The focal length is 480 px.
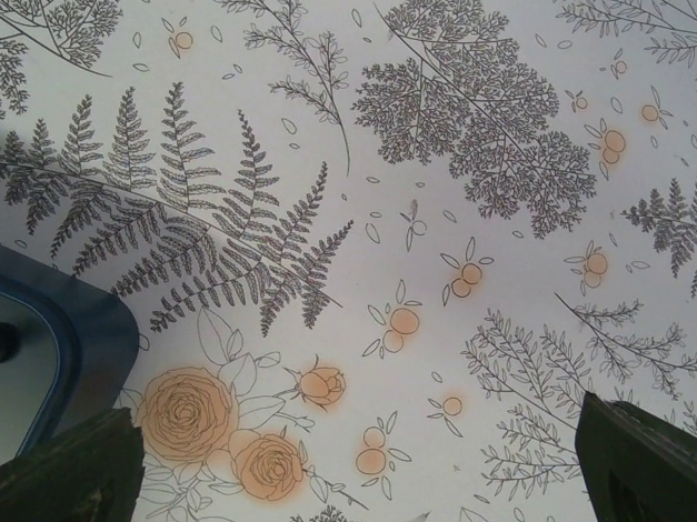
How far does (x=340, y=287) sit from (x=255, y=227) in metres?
0.045

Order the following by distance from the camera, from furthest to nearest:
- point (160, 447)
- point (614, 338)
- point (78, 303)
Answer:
point (614, 338) → point (160, 447) → point (78, 303)

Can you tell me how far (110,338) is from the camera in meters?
0.167

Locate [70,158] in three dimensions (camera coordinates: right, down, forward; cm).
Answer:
(-11.6, -4.3, 20.0)

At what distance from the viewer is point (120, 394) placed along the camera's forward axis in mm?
195

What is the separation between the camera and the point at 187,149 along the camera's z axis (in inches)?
8.07

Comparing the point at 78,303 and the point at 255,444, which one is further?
the point at 255,444

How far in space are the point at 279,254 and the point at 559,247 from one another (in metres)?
0.128

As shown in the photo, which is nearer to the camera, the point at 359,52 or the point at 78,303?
the point at 78,303

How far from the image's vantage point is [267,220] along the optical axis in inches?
8.11

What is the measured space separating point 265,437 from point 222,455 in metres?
0.019

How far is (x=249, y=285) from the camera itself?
20.3 centimetres

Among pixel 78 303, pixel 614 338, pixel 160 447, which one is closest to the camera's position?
pixel 78 303

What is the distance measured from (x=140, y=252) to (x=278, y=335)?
0.067 meters

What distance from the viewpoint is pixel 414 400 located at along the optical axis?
8.12 inches

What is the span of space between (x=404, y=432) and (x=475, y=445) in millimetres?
33

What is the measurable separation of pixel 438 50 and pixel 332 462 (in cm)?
19.0

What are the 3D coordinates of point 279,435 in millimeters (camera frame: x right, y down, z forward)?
(-29, 73, 200)

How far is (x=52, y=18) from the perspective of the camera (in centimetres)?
20.4

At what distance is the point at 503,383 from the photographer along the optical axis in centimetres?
21.0

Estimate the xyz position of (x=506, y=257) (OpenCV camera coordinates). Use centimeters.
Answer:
(7.2, -0.2, 21.5)

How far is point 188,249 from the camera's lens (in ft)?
0.663
